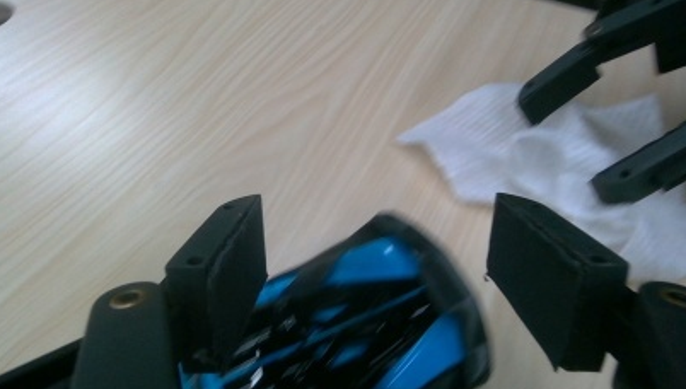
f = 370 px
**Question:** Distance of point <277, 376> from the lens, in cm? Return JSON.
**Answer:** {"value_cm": 11.2}

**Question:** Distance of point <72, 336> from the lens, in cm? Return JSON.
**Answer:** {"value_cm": 15.0}

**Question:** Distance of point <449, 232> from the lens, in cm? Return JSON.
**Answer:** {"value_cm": 18.1}

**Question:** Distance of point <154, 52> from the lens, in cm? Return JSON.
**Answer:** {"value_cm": 25.8}

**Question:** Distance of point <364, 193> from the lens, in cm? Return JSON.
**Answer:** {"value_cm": 19.3}

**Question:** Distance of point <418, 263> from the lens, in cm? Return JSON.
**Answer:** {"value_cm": 13.8}

